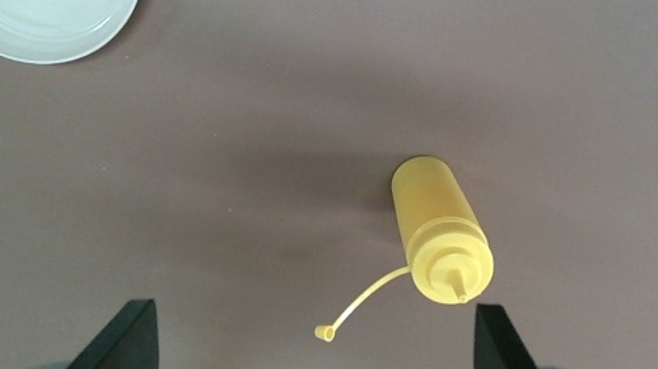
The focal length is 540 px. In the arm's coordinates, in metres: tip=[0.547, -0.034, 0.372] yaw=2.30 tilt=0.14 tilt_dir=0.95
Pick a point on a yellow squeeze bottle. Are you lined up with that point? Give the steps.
Yellow squeeze bottle: at (444, 242)
Going straight down, the gripper lands at: (329, 87)
Error right in the picture ≈ 0.082 m
Error up in the picture ≈ -0.087 m
Picture right, in the arm's axes = (cos(yaw), sin(yaw)) = (cos(2.30), sin(2.30)) = (-0.666, 0.746)
Picture up, in the arm's axes = (-sin(yaw), cos(yaw)) = (-0.746, -0.666)
Move = error right · picture right + error up · picture up = 0.082 · (-0.666, 0.746) + (-0.087) · (-0.746, -0.666) = (0.010, 0.119) m
Goal = tip + move = (0.547, -0.034) + (0.010, 0.119) = (0.557, 0.085) m
Distance to move = √(0.010² + 0.119²) = 0.119 m
Lined up (within 0.02 m)? 0.119 ≥ 0.02, so no
